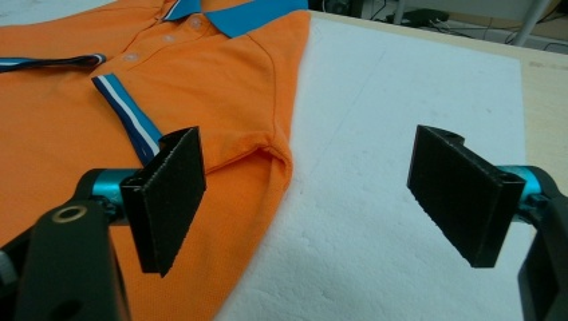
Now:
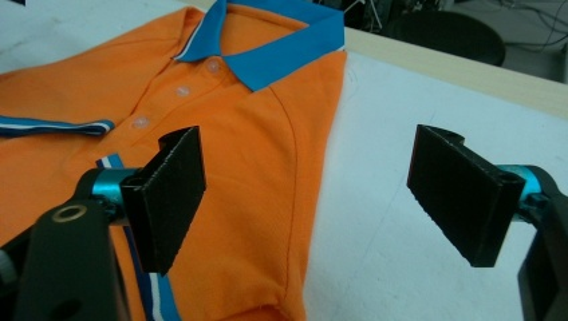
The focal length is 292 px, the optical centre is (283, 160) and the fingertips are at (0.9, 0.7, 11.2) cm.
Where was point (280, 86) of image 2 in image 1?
[256, 33]
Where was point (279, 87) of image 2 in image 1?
[255, 34]
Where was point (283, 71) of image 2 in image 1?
[258, 23]
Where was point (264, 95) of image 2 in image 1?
[242, 39]
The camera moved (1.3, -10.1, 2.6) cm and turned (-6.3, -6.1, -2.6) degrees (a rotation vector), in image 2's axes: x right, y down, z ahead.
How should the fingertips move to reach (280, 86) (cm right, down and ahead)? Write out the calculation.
In image 1: (256, 33)
Lens distortion: small
Corrected for the turn = (256, 33) rotated by (6.3, 6.1, 2.6) degrees = (293, -7)
Disparity in y = -7 - 86 = -93 px
Pixels from centre = -7 - 160 = -167 px
Depth = (focal length · move down - pixels from centre · move ahead) / disparity = (292 · (-10.1) - (-167) · 2.6) / (-93) = (-2949.2 - (-434.2)) / (-93) = -2515 / (-93) = 27.0 cm
Right of the camera = (x - centre x) · depth / focal length = (280 - 283) · 27.0 / 292 = -0.3 cm
Down from the camera = (y - centre y) · depth / focal length = (86 - 160) · 27.0 / 292 = -6.8 cm
From the fingertips = (right, down, depth) - fingertips = (-0.3, -6.8, 27.0) - (0.9, 0.7, 11.2) = (-1.2, -7.5, 15.8) cm
Would closing now pinch that exact spot? no
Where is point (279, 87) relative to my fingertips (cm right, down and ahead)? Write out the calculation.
In image 1: (255, 34)
Lens distortion: small
Corrected for the turn = (255, 34) rotated by (6.3, 6.1, 2.6) degrees = (292, -6)
Disparity in y = -6 - 87 = -93 px
Pixels from centre = -6 - 160 = -166 px
Depth = (focal length · move down - pixels from centre · move ahead) / disparity = (292 · (-10.1) - (-166) · 2.6) / (-93) = (-2949.2 - (-431.6)) / (-93) = -2517.6 / (-93) = 27.1 cm
Right of the camera = (x - centre x) · depth / focal length = (279 - 283) · 27.1 / 292 = -0.4 cm
Down from the camera = (y - centre y) · depth / focal length = (87 - 160) · 27.1 / 292 = -6.8 cm
From the fingertips = (right, down, depth) - fingertips = (-0.4, -6.8, 27.1) - (0.9, 0.7, 11.2) = (-1.3, -7.5, 15.9) cm
Would closing now pinch that exact spot? no
